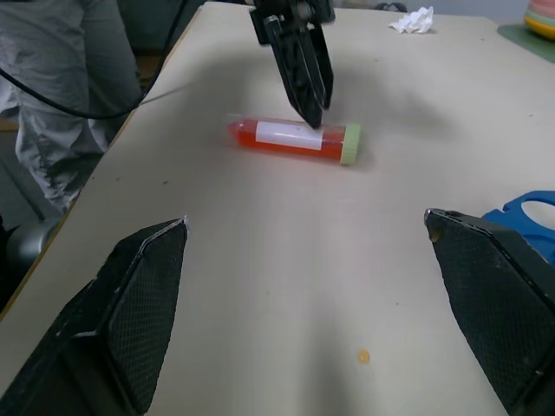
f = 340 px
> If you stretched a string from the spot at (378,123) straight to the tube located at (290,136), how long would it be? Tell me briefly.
11.0 cm or so.
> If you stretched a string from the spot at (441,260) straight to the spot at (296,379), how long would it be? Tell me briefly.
9.8 cm or so.
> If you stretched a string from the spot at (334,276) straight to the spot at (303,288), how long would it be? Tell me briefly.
2.1 cm or so.
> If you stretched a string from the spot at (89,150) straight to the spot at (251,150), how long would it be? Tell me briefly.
83.3 cm or so.
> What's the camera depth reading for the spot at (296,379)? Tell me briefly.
Approximately 15.8 cm.
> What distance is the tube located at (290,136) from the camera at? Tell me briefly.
27.3 cm from the camera.
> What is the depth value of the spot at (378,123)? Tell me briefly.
Roughly 33.4 cm from the viewpoint.
